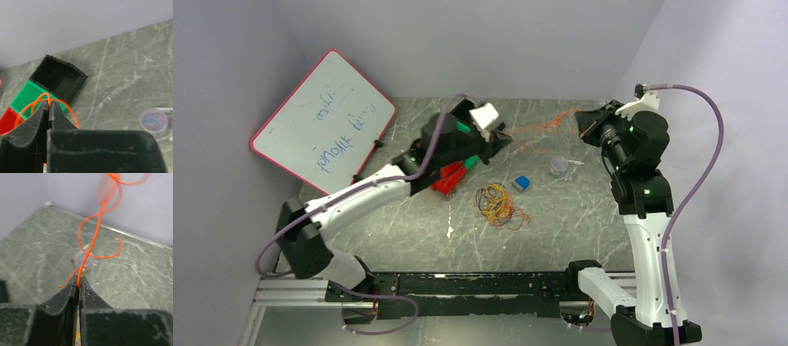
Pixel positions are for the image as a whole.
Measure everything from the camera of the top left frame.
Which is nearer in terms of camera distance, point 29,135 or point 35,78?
point 29,135

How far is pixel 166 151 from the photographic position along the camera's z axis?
469mm

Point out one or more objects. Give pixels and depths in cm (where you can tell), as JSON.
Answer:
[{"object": "black bin", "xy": [58, 77], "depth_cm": 70.6}, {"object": "orange cable", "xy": [44, 94]}]

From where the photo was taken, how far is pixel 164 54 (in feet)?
1.931

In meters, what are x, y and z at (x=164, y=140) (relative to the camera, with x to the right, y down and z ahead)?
(0.189, 0.133, 0.481)

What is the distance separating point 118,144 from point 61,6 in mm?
622

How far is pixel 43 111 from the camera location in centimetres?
11.3

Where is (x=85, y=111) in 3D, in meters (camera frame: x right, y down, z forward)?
(-0.007, 0.082, 0.596)

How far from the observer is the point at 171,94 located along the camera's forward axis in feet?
1.728

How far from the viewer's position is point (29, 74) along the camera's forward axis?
2.574 feet

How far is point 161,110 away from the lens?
1.672 ft

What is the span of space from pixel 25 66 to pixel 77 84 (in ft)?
1.123

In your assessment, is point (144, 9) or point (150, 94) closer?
point (150, 94)

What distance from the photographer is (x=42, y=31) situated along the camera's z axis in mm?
674

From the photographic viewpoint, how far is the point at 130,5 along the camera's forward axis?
1.939ft

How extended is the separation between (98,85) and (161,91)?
0.621 ft

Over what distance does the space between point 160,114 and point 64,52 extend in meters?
0.453

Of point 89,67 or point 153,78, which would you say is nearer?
point 153,78
